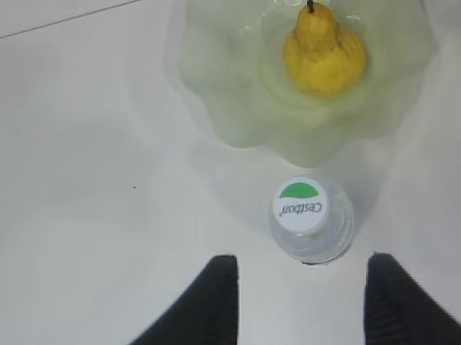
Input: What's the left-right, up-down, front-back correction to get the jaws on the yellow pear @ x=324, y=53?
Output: Shift 0.9 in to the right, 0.2 in up and 12.4 in forward.
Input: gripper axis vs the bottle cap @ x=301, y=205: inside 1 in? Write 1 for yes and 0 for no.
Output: 0
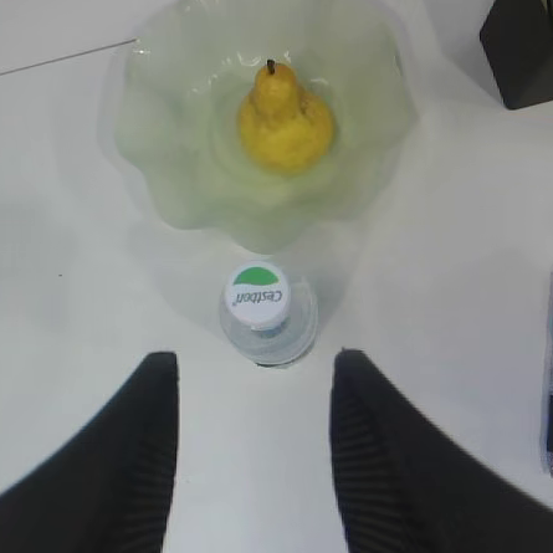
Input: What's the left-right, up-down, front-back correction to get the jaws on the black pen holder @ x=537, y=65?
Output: Shift 7.8 in to the right, 1.2 in up and 13.2 in forward.
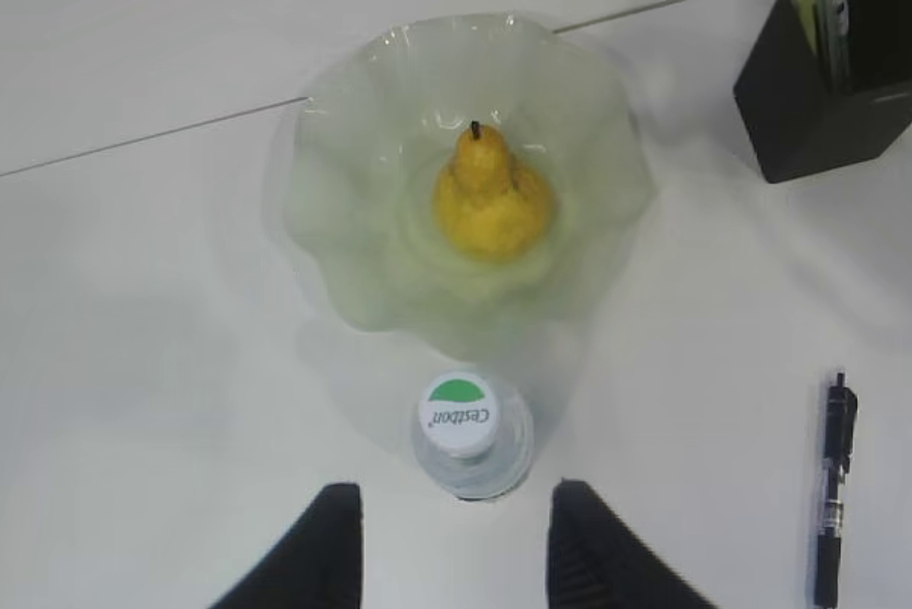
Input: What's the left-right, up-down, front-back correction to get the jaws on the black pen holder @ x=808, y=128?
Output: Shift 7.8 in to the right, 1.3 in up and 13.0 in forward.
